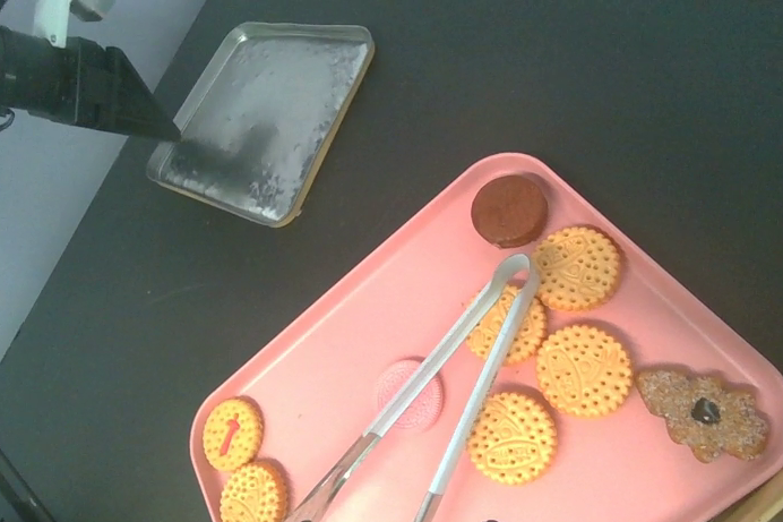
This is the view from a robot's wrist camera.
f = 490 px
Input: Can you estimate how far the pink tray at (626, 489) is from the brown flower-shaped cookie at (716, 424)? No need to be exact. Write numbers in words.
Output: Five centimetres
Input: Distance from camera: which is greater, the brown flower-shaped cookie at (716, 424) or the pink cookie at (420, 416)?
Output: The pink cookie
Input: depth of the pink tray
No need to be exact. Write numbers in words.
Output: Twenty-three centimetres
